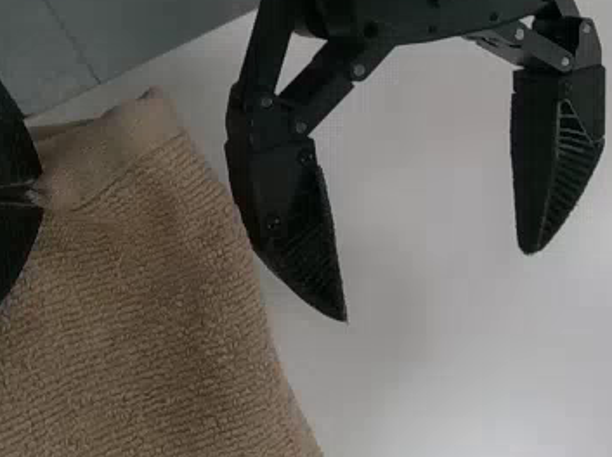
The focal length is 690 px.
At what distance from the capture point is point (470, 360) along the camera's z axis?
0.383 m

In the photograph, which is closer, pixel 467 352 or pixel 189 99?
pixel 189 99

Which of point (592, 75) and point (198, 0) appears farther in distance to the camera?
point (198, 0)

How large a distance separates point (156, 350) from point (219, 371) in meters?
0.024

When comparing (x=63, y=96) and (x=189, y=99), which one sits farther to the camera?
(x=63, y=96)

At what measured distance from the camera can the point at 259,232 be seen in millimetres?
234

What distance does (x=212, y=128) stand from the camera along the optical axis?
321 mm

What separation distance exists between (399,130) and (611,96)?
0.213 metres

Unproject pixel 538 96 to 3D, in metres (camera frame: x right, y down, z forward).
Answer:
(0.093, -0.054, 0.277)

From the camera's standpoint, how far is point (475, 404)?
0.380 m

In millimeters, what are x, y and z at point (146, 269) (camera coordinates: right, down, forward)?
(-59, 15, 250)

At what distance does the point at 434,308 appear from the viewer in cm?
37.6

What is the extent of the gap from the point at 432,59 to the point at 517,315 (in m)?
0.160

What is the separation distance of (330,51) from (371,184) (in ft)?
0.460

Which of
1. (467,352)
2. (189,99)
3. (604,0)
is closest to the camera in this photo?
(189,99)

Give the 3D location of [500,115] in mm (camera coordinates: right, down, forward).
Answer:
(122, -72, 435)

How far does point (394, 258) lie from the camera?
14.48 inches

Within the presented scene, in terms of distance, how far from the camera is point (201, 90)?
1.053ft

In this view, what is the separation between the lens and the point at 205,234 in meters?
0.252

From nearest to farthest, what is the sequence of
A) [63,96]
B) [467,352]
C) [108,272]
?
[108,272], [467,352], [63,96]

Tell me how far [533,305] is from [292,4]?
0.886 ft

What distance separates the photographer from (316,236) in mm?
242

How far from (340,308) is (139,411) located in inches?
3.22
